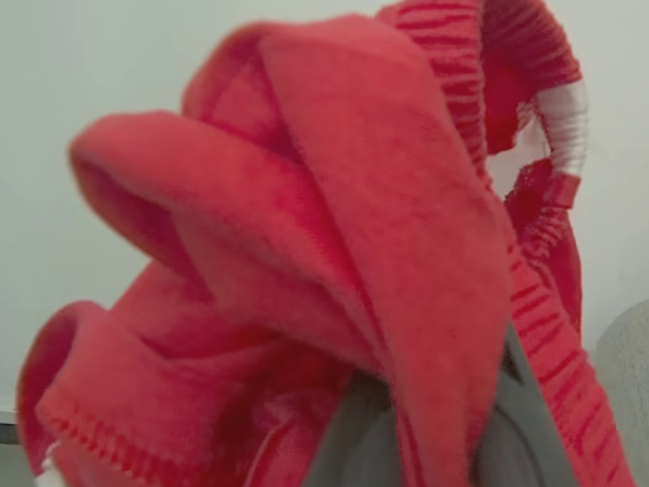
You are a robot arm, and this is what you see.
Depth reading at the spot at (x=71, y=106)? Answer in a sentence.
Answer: It's about 0.746 metres away.
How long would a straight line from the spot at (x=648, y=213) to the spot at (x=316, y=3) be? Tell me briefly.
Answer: About 0.392 metres, straight-line.
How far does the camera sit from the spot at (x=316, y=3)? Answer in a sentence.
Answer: That's 0.610 metres.
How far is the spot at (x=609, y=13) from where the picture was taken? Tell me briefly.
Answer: Roughly 0.523 metres from the viewpoint.
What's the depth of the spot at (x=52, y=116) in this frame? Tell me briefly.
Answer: Around 0.760 metres.
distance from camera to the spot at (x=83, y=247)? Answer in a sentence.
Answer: It's about 0.827 metres away.
